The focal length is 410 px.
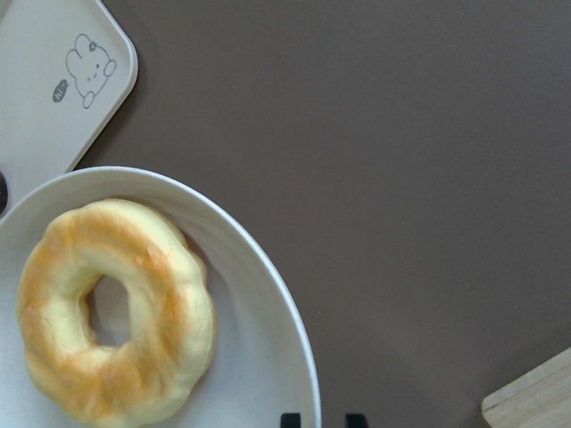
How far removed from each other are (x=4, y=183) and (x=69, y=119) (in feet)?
0.39

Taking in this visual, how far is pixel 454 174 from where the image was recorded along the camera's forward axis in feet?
0.87

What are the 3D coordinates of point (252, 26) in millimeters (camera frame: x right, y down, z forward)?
(-27, -148, 328)

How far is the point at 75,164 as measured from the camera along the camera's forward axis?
411 mm

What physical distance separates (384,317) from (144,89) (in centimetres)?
28.9

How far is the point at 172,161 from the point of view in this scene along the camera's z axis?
14.58 inches

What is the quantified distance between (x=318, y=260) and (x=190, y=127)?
163mm

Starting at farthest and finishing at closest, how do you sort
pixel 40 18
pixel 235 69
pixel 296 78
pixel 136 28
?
pixel 40 18 > pixel 136 28 > pixel 235 69 > pixel 296 78

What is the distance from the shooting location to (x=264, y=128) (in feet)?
1.07

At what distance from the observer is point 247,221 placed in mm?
333

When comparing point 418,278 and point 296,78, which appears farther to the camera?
point 296,78

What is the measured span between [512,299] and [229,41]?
28.2cm

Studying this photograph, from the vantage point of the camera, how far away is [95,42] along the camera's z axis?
388mm

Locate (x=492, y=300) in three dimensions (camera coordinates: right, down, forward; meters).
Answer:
(0.129, 0.056, 0.259)

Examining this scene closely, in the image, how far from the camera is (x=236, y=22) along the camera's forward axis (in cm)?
33.5

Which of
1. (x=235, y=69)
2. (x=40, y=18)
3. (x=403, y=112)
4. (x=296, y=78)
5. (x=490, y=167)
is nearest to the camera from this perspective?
(x=490, y=167)

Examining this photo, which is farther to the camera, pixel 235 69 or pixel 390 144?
pixel 235 69

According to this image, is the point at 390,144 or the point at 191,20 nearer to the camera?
the point at 390,144

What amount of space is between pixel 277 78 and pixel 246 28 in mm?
51

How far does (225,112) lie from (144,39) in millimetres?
115

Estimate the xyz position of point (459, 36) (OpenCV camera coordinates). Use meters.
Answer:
(0.110, -0.112, 0.262)

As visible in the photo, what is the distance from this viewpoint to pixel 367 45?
0.944ft

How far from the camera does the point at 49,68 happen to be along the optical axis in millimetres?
419
